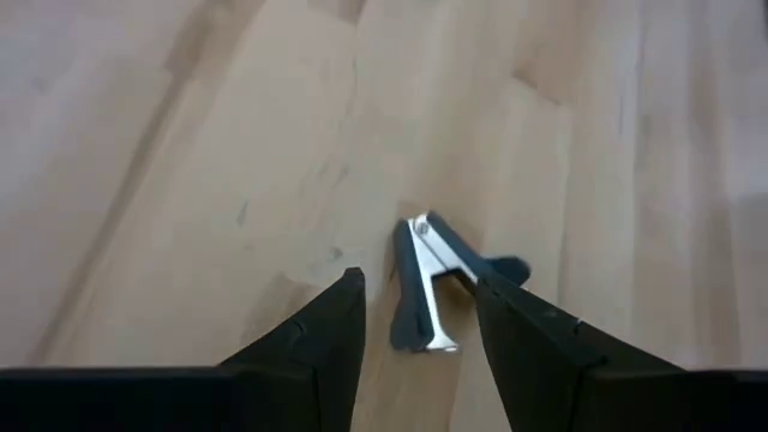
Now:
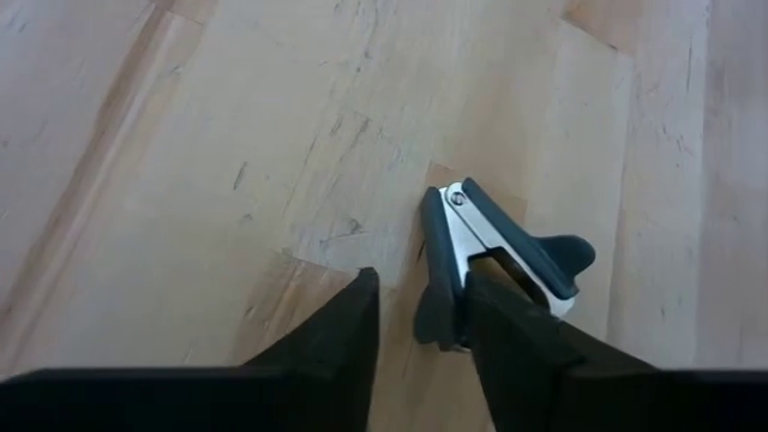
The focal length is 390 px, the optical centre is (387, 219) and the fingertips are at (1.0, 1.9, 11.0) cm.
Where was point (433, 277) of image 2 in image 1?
[404, 293]
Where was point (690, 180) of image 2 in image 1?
[624, 210]
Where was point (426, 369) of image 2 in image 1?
[397, 369]
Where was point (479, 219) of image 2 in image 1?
[440, 244]
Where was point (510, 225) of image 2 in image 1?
[465, 248]
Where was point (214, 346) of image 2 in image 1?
[222, 352]
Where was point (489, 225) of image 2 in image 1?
[448, 249]
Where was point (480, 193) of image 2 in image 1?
[441, 223]
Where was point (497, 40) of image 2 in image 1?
[457, 97]
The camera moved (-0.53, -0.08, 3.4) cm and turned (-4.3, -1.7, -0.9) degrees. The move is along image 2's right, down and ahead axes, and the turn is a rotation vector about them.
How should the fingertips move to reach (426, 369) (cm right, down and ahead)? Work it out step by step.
Match in image 1: (397, 369)
Lens distortion: small
With the camera's turn undone = (397, 369) rotated by (4.3, 1.7, 0.9) degrees = (406, 337)
Shift in y = 337 - 369 = -32 px
Pixels from centre = 337 - 219 = 118 px
Depth = (focal length * move down - pixels from centre * move ahead) / shift = (390 * (-0.08) - 118 * 3.4) / (-32) = (-31.2 - 401.2) / (-32) = -432.4 / (-32) = 13.5 cm
Right of the camera = (x - centre x) * depth / focal length = (426 - 387) * 13.5 / 390 = 1.4 cm
Down from the camera = (y - centre y) * depth / focal length = (369 - 219) * 13.5 / 390 = 5.2 cm
From the fingertips = (right, down, depth) - fingertips = (1.4, 5.2, 13.5) - (1.0, 1.9, 11.0) = (0.4, 3.3, 2.5) cm
Would the fingertips close on that exact spot? no
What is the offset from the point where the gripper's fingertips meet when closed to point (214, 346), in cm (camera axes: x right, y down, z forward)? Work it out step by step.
Match in image 1: (222, 352)
Lens distortion: small
With the camera's turn undone = (222, 352) rotated by (4.3, 1.7, 0.9) degrees = (237, 316)
Shift in y = 316 - 346 = -30 px
Pixels from centre = 316 - 219 = 97 px
Depth = (focal length * move down - pixels from centre * move ahead) / shift = (390 * (-0.08) - 97 * 3.4) / (-30) = (-31.2 - 329.8) / (-30) = -361 / (-30) = 12.0 cm
Right of the camera = (x - centre x) * depth / focal length = (214 - 387) * 12.0 / 390 = -5.3 cm
Down from the camera = (y - centre y) * depth / focal length = (346 - 219) * 12.0 / 390 = 3.9 cm
From the fingertips = (right, down, depth) - fingertips = (-5.3, 3.9, 12.0) - (1.0, 1.9, 11.0) = (-6.3, 2.0, 1.0) cm
Would the fingertips close on that exact spot? no
